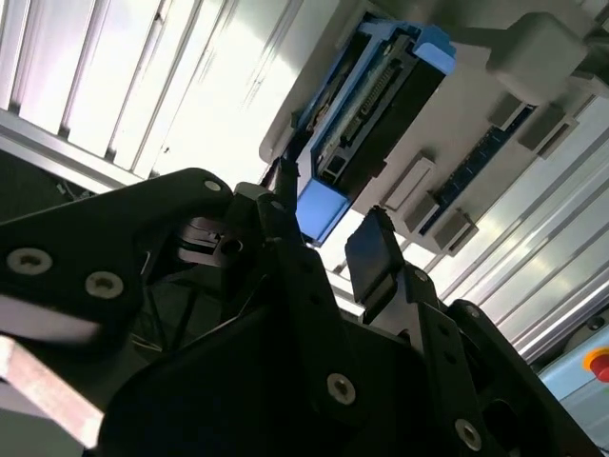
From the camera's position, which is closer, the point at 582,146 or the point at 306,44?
the point at 306,44

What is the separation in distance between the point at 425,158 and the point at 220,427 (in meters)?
0.291

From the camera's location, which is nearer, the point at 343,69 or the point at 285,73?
the point at 343,69

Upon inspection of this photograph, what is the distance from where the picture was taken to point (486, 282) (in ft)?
1.318

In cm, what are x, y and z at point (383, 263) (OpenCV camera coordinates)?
(2.7, 1.2, 12.8)

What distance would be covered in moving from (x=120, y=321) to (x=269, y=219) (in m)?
0.052

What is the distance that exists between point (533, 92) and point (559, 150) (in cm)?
21.0

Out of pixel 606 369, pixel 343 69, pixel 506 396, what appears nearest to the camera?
pixel 506 396

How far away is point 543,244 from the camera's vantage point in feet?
1.242

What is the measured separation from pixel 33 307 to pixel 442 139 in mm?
312

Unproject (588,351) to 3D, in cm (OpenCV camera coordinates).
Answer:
(30.5, 13.4, 39.8)

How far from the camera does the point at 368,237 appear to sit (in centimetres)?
14.5

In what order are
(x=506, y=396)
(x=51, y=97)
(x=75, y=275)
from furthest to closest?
1. (x=51, y=97)
2. (x=506, y=396)
3. (x=75, y=275)

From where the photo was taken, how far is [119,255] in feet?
0.234

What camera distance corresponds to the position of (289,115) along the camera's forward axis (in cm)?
30.5

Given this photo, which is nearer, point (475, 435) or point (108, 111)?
point (475, 435)

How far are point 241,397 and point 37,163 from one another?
0.356 m

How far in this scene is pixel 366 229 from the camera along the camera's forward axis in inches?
5.89

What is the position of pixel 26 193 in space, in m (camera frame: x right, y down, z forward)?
(-0.920, -0.110, 1.242)

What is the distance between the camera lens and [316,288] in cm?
8.4

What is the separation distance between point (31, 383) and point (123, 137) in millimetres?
300

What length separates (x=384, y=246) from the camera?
13.2 centimetres

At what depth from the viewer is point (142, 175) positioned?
33.8 cm
